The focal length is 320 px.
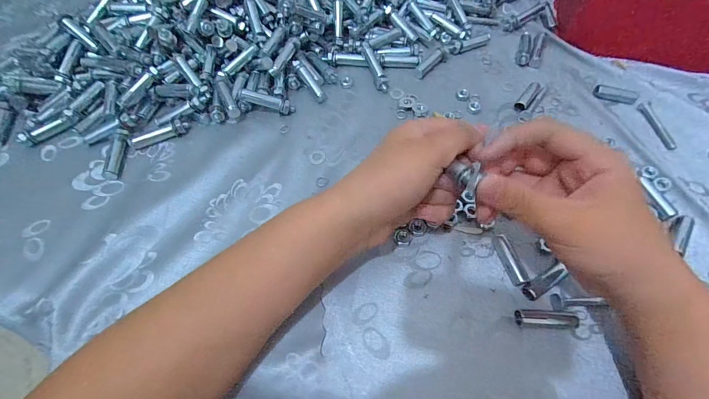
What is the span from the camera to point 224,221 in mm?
275

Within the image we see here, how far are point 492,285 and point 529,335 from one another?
40mm

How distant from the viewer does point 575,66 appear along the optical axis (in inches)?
14.37

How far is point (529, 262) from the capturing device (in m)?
0.254

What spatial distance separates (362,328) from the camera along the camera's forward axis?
0.232 m

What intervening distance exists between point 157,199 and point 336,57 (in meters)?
0.236

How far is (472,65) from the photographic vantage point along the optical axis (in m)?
0.374

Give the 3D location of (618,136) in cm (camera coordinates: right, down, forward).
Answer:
(25.5, -6.1, 31.3)

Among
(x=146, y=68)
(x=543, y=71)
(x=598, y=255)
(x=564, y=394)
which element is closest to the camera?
(x=598, y=255)

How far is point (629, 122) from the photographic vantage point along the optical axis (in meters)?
0.320

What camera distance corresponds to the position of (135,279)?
250 mm

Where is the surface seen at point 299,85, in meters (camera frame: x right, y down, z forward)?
(-0.059, -0.123, 0.349)

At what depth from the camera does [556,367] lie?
217mm

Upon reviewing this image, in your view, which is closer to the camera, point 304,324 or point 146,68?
point 304,324

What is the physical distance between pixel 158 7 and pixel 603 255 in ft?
1.478

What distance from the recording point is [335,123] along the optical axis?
33.0cm

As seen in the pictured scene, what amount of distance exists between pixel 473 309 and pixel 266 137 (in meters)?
0.241

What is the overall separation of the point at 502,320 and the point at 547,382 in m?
0.044

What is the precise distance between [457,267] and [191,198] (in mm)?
231

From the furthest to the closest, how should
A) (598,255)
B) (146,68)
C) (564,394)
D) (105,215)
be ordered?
1. (146,68)
2. (105,215)
3. (564,394)
4. (598,255)

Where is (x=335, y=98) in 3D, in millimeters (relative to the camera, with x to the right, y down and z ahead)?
(-20, -108, 346)

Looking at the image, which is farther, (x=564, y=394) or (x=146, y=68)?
(x=146, y=68)

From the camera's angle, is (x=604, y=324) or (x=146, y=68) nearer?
(x=604, y=324)
